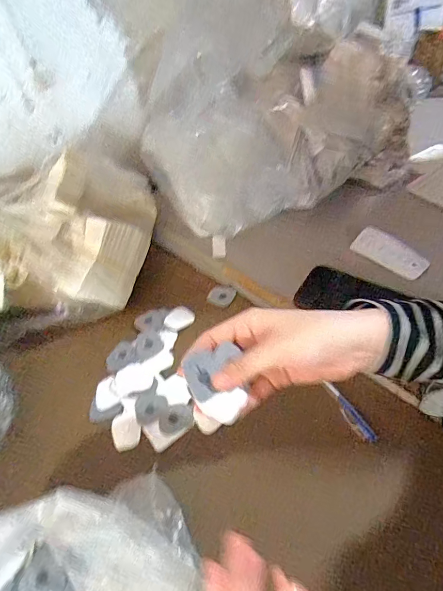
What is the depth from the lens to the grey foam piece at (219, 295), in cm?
55.3
